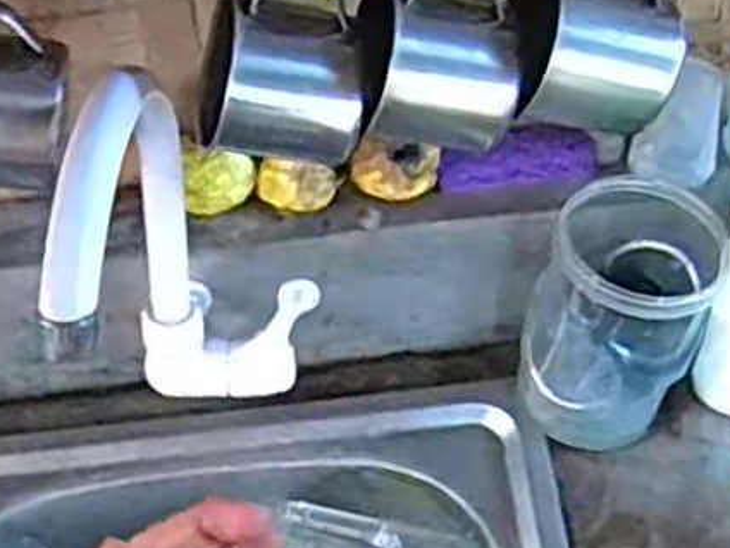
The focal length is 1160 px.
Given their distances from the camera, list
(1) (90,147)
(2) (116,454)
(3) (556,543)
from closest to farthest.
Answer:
1. (1) (90,147)
2. (3) (556,543)
3. (2) (116,454)

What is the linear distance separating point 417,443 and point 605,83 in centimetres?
33.2

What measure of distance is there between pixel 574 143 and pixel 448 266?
0.357 feet

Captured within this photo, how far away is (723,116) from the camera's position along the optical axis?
711 mm

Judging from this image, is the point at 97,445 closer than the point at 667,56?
No

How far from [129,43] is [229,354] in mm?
192

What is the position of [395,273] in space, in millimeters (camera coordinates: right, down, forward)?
(19, 0, 742)

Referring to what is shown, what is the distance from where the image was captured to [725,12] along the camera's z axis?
27.10 inches

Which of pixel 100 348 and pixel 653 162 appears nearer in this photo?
pixel 653 162

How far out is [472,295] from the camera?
2.473 ft

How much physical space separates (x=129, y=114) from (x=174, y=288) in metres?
0.203

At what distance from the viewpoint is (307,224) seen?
0.717 meters

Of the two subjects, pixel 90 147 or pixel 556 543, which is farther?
pixel 556 543

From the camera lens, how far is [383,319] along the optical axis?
0.766 m

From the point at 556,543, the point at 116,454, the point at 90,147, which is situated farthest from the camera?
the point at 116,454

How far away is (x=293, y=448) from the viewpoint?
0.755m

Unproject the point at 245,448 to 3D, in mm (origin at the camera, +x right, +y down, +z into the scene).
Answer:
(-79, 115, 760)

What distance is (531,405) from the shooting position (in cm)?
73.7

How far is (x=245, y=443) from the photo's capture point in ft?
2.501

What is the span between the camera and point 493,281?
29.37 inches

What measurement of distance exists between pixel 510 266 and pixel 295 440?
181 mm

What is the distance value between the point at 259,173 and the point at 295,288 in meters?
0.087

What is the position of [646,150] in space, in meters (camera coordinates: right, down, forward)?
(0.167, -0.073, 0.691)
